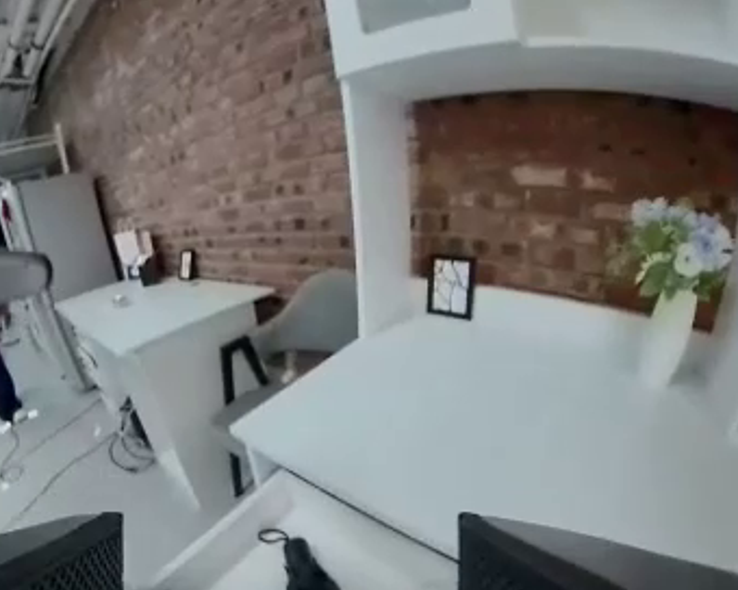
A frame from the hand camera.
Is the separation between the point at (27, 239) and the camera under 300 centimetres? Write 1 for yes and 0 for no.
1
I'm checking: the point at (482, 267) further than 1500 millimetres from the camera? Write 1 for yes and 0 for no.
0
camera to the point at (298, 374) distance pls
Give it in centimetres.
127.0 centimetres.
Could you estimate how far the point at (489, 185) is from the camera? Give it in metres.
0.759 metres.
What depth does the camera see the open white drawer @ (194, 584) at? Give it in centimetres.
29.6 centimetres.
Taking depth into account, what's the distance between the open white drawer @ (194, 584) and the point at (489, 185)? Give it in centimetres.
93.4 centimetres.
